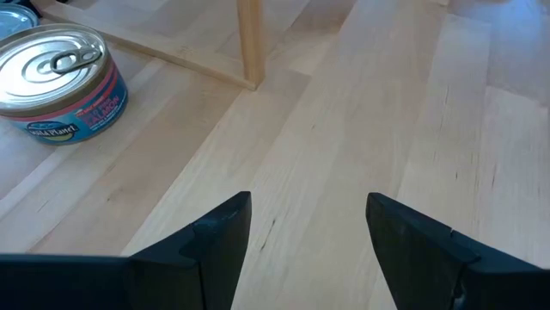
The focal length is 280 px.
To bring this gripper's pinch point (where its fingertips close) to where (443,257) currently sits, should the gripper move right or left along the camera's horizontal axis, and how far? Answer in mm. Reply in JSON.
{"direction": "right", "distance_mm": 27}

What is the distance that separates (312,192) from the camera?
0.602 feet

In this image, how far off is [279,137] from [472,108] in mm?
159

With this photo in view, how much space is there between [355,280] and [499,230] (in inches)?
3.87

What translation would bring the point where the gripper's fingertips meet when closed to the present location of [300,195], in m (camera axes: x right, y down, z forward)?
(0.005, 0.005, 0.073)

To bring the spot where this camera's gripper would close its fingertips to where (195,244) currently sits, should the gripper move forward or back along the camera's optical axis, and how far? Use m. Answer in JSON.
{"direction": "back", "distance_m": 0.045}

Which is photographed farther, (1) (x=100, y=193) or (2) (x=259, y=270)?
(1) (x=100, y=193)

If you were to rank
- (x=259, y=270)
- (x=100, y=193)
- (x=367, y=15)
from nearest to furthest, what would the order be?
1. (x=259, y=270)
2. (x=100, y=193)
3. (x=367, y=15)

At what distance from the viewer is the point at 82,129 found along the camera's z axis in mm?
195

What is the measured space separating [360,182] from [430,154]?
0.060 m

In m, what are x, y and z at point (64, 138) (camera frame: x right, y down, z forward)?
(-0.150, -0.014, 0.194)

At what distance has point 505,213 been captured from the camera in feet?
0.579

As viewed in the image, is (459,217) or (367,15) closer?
(459,217)

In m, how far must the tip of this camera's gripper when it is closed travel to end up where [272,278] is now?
0.068

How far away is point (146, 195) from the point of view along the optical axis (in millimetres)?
181

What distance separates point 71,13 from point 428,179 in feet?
1.196

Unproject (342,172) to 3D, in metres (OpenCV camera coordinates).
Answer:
(0.045, 0.010, 0.191)

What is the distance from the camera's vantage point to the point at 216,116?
0.216 metres

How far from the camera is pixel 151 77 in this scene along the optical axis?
23.8 cm

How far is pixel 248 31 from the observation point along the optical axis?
187 millimetres

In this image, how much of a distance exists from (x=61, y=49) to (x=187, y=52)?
92mm

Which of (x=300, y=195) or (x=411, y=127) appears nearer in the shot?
(x=300, y=195)

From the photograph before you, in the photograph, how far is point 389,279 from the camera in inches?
3.40

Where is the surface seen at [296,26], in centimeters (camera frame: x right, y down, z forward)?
(2.0, -13.2, 27.9)

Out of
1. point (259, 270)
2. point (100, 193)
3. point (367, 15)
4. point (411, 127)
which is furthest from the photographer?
point (367, 15)

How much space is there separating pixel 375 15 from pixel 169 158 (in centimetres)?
25.0

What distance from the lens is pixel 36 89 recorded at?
0.579 ft
